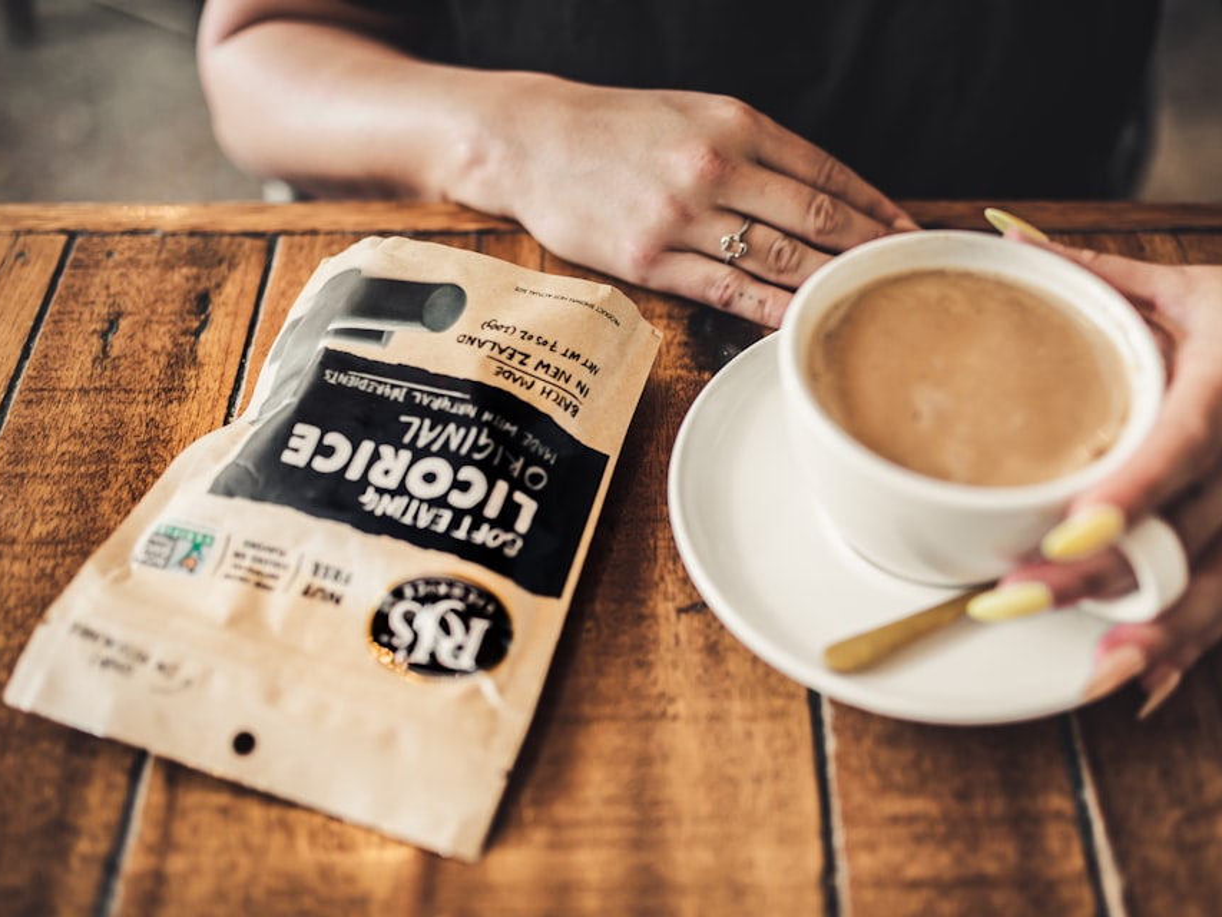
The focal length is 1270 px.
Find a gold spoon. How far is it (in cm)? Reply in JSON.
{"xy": [894, 635], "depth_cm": 35.9}
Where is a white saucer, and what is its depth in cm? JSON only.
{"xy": [833, 583], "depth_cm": 37.9}
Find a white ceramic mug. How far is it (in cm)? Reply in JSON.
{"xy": [961, 512], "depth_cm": 32.6}
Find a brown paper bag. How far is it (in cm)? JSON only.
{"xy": [366, 548], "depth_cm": 38.0}
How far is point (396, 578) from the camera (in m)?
0.38
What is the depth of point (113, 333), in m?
0.46
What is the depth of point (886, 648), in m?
0.36
